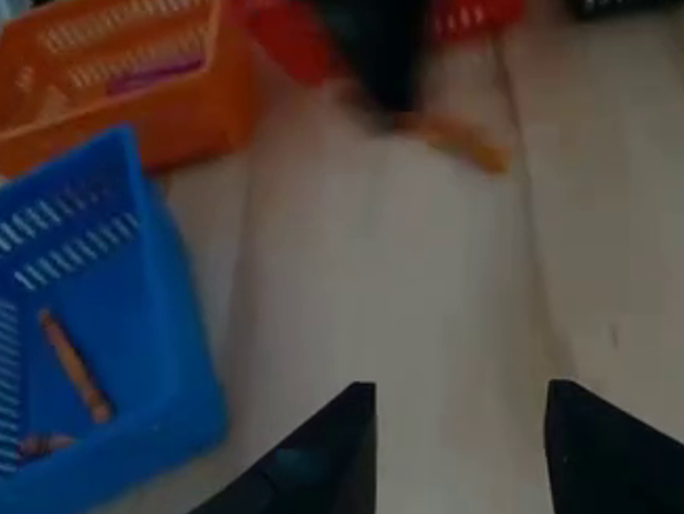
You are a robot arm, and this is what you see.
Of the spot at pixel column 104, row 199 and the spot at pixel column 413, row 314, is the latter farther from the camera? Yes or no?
no
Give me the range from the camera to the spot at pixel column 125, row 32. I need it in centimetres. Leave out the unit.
42.2
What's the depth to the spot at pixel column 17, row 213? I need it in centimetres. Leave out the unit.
33.4
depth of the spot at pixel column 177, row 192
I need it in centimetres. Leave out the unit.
36.7
